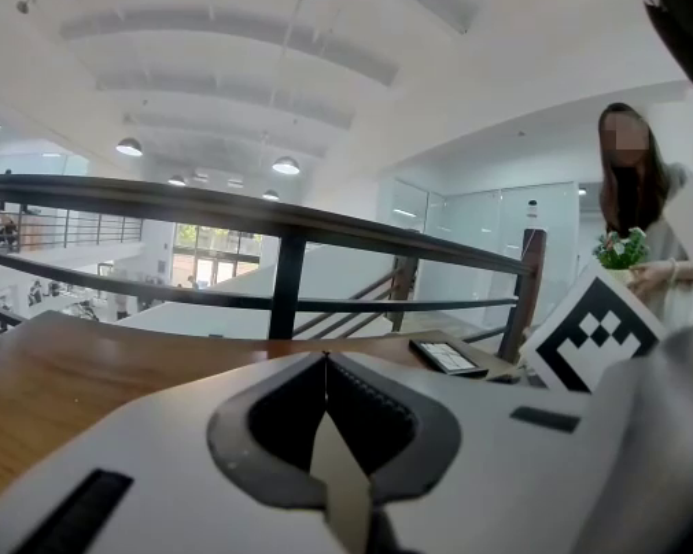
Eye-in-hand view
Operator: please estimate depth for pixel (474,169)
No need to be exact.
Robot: ~3.0m
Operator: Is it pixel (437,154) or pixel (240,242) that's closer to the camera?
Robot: pixel (437,154)
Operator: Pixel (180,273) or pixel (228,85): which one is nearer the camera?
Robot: pixel (228,85)
